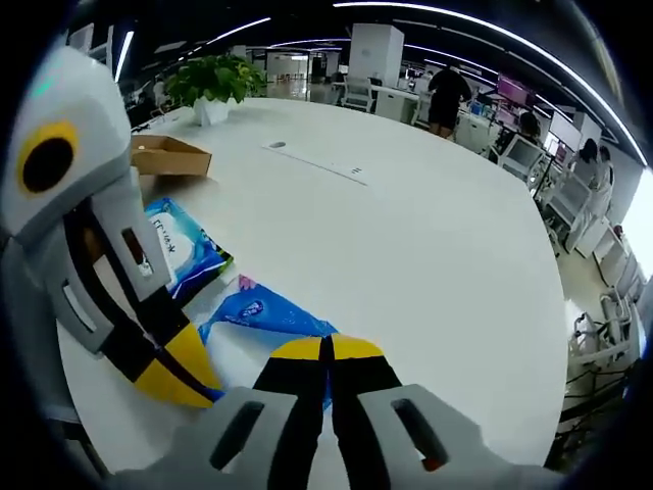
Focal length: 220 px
The surface at 371,163 appears at a camera distance of 42.3 centimeters.
The potted plant at 214,80 appears at a camera distance of 50.4 centimeters.
The white table at 429,235 appears at a camera distance of 27.6 centimeters.
The shoe box at 166,155 appears at a camera distance of 24.2 centimeters.
The surface at 287,267 appears at a camera distance of 22.3 centimeters.
The surface at 478,147 appears at a camera distance of 201.0 centimeters.
Out of the surface at 313,195 and the surface at 481,180, the one further from the camera is the surface at 481,180.
The shoe box at 166,155 lies at a distance from the potted plant at 214,80 of about 51.4 centimeters.
